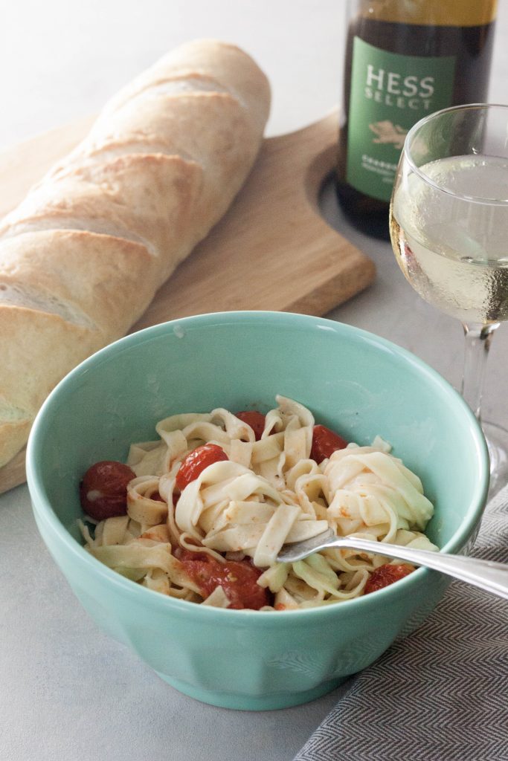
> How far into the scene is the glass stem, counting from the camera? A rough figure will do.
61 centimeters
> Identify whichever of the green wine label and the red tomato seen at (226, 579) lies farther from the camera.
the green wine label
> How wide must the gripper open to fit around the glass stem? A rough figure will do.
1 centimeter
